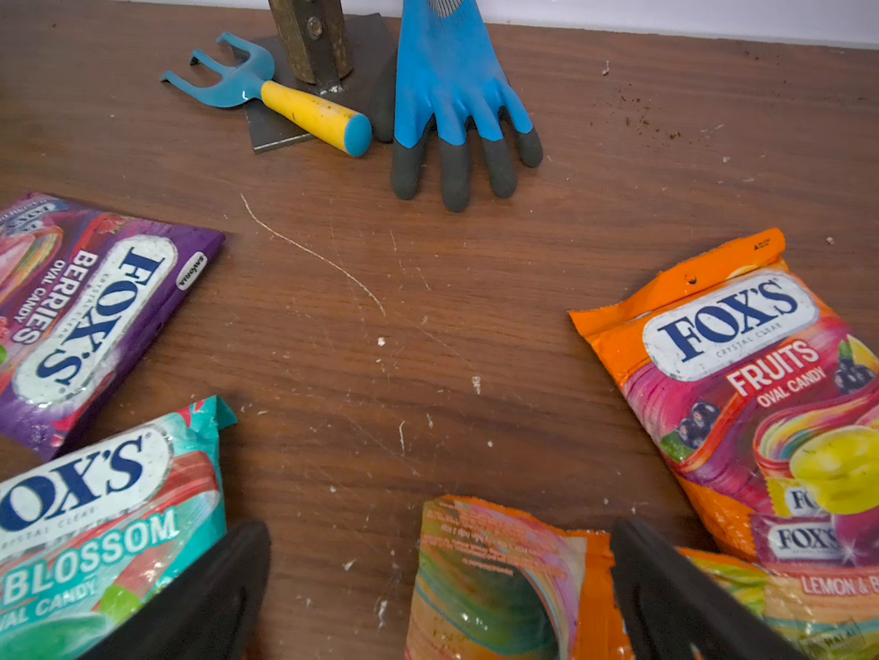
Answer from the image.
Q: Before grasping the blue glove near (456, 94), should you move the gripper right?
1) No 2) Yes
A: 2
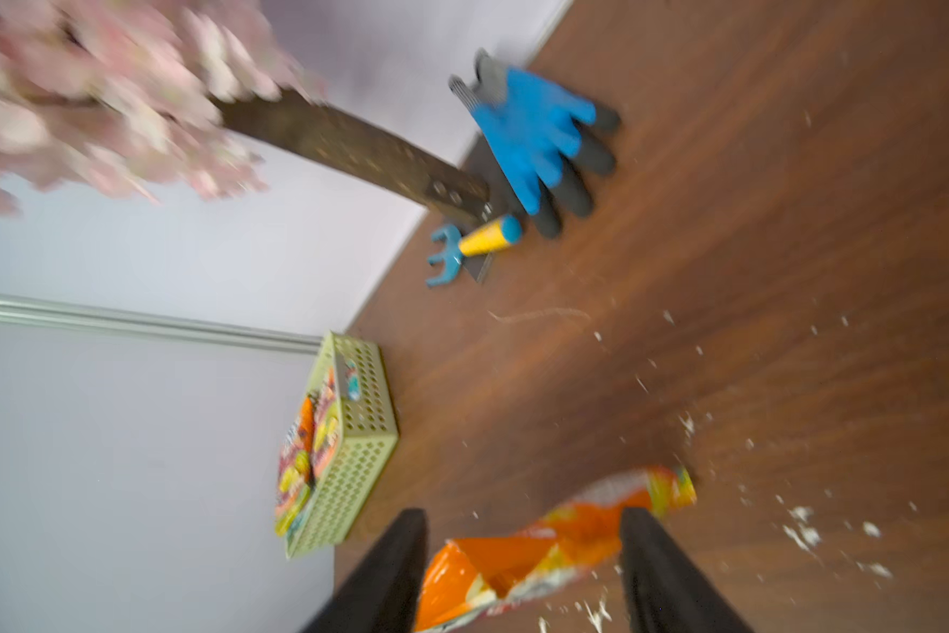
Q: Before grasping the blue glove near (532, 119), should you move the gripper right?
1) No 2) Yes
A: 2
